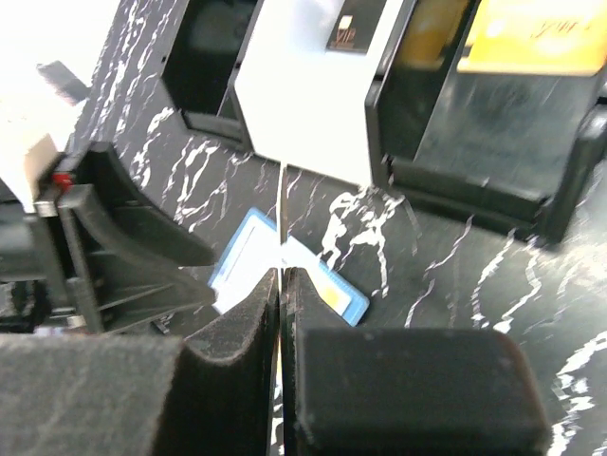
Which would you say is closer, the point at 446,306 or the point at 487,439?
the point at 487,439

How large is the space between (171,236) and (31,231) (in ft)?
0.32

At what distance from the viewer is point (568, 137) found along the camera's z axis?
228 millimetres

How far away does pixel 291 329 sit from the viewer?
0.08m

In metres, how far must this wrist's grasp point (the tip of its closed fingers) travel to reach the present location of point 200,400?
0.12

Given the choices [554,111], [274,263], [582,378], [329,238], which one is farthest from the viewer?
[274,263]

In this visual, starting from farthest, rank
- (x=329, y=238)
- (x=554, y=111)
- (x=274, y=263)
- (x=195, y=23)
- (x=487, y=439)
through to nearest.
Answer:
(x=195, y=23)
(x=274, y=263)
(x=329, y=238)
(x=554, y=111)
(x=487, y=439)

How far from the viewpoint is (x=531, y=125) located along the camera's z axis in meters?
0.24

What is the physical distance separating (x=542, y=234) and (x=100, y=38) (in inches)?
28.72

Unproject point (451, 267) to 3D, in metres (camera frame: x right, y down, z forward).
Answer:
(0.101, 0.024, 0.254)

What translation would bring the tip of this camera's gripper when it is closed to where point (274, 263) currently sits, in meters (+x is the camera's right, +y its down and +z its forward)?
(-0.019, 0.012, 0.187)

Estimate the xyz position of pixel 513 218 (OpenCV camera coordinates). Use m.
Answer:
(0.118, -0.008, 0.209)

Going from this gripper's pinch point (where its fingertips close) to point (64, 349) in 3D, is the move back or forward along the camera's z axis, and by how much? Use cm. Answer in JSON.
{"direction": "back", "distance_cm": 11.7}

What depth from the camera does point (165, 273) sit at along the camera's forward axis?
0.25 metres

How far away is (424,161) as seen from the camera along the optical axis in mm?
277

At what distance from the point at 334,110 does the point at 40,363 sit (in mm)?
234

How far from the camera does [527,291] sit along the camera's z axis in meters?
0.23

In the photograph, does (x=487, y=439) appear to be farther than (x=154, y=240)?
No

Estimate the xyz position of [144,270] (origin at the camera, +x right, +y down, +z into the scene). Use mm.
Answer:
(-105, 25, 244)

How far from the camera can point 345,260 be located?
0.30m

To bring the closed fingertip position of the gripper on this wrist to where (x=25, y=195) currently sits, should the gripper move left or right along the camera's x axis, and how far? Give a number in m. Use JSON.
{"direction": "left", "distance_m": 0.141}

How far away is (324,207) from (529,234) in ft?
0.51

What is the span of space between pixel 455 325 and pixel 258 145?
0.21 meters

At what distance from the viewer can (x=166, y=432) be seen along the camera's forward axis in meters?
0.03

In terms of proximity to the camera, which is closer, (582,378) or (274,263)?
(582,378)

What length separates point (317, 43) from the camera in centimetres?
33.6

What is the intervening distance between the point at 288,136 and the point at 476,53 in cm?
14.8
